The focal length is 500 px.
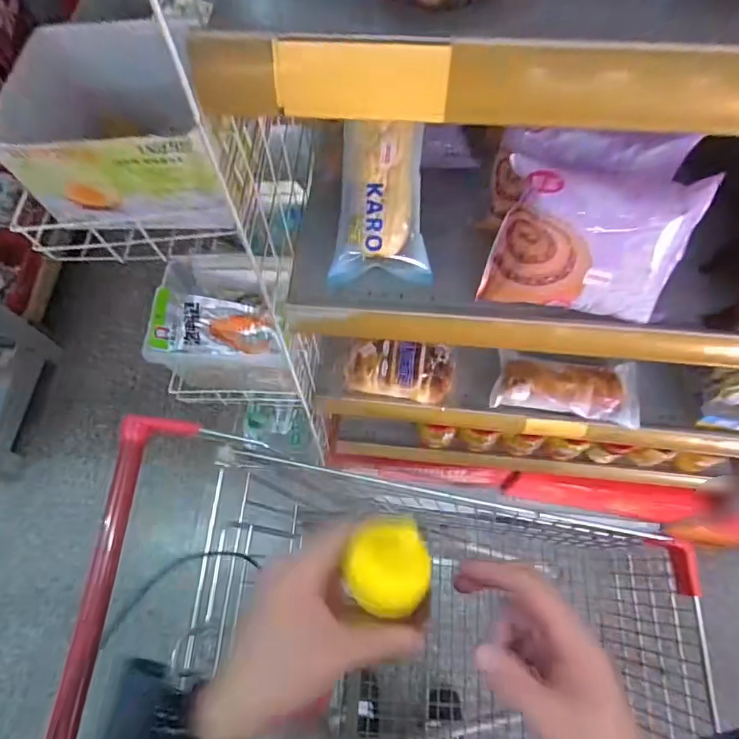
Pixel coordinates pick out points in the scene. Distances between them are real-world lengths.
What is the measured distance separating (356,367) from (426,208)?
0.267 m

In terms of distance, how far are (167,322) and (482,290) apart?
40.0 cm

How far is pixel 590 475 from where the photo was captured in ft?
3.463

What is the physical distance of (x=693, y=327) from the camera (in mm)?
513

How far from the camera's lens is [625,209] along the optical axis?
42.3cm

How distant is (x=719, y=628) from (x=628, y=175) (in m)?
1.262

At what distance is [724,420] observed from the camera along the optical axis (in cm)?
73.4

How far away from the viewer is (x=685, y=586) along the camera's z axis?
73.8cm

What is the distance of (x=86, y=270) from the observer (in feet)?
5.070

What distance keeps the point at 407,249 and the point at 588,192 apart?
18.2 centimetres

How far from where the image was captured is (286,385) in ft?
2.320

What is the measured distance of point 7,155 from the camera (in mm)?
358

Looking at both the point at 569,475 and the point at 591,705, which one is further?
the point at 569,475

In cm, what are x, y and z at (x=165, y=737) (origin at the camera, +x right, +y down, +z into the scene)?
(-11.6, 20.9, 28.2)

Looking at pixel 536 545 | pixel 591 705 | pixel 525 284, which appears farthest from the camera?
pixel 536 545

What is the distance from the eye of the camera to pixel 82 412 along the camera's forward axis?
5.315 ft

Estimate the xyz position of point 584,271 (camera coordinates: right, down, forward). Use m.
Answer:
(0.199, -0.091, 0.458)

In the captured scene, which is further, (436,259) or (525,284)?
(436,259)

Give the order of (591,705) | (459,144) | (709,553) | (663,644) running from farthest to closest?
(709,553)
(663,644)
(459,144)
(591,705)

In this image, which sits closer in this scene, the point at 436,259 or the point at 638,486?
the point at 436,259

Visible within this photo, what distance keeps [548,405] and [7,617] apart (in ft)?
5.352

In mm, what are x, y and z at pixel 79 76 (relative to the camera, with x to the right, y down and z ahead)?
(-234, -236, 400)

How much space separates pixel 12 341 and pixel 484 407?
1.399m
